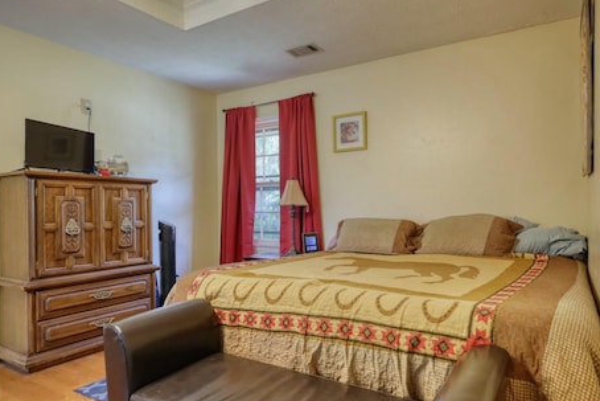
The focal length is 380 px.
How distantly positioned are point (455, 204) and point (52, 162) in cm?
328

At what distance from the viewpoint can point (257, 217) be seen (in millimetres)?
4514

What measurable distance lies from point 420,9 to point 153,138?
2860 millimetres

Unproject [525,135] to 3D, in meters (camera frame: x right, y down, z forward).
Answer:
(1.80, -0.51, 2.90)

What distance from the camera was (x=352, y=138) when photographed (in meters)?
3.78

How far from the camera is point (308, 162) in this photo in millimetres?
3971

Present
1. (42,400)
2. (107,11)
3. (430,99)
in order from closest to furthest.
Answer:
(42,400) < (107,11) < (430,99)

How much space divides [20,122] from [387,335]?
3.27 m

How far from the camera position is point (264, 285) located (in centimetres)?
173

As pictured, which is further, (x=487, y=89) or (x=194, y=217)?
(x=194, y=217)

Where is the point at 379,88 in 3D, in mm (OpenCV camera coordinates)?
(784, -1083, 3629)

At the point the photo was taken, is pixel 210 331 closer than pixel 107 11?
Yes

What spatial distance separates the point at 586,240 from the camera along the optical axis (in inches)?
93.3

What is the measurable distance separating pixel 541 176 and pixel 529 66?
2.88 feet

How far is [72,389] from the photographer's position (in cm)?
237

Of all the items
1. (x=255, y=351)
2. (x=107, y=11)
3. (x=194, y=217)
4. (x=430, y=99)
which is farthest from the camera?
(x=194, y=217)

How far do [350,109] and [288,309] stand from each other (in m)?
2.67

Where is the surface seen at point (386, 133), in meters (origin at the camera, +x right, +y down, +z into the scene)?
(0.84, -0.64, 3.58)

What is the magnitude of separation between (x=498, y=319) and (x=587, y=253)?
1.71 metres

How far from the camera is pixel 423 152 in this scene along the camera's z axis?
133 inches

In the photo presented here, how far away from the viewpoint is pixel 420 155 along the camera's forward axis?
3.39 meters

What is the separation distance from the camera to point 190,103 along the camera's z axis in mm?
4523

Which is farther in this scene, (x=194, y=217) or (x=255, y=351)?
(x=194, y=217)
